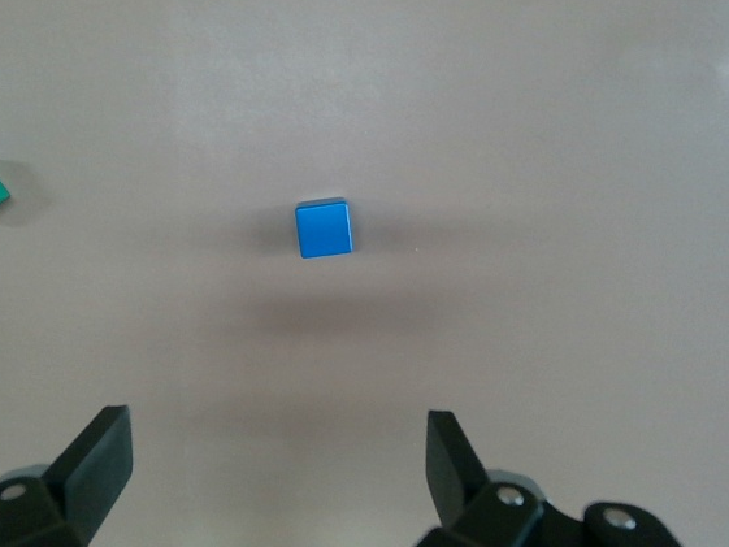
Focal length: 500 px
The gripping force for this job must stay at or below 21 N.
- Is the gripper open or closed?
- Open
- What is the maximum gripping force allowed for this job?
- 21 N
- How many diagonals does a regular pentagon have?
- Five
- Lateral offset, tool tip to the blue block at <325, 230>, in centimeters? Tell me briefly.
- 2.2 cm right, roughly.
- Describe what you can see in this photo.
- A plain, greyish-beige surface fills the view, with a small cube near the middle and a bit of another item at the edge. Two black gripper fingers with metal screws reach in from the bottom corners. Soft shadows and faint reflections show on the surface.
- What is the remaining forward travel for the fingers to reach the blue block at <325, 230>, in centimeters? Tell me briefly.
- 32.3 cm in the pointing direction.
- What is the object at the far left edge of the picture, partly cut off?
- A small green object
